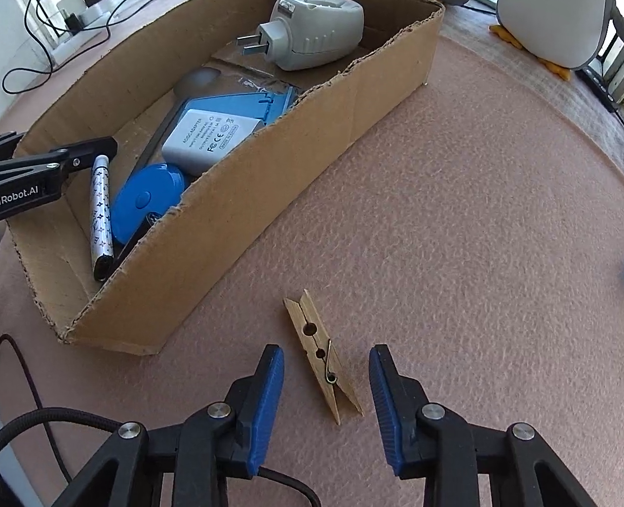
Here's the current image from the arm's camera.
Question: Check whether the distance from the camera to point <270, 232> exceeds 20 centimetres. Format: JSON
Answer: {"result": false}

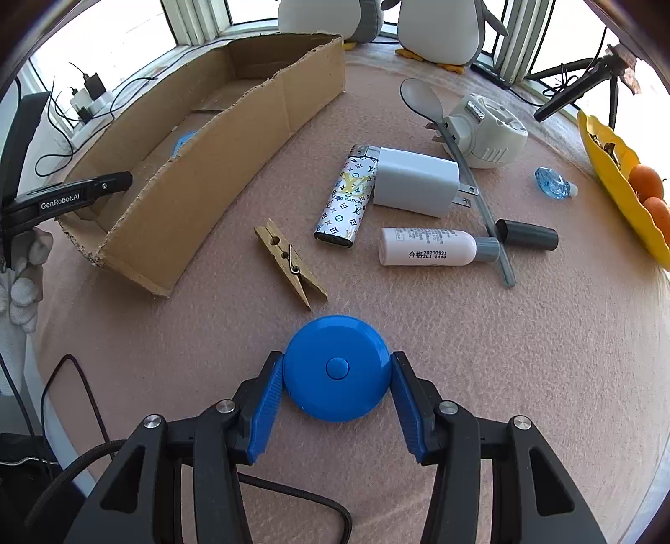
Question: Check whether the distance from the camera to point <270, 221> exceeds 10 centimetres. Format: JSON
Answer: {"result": true}

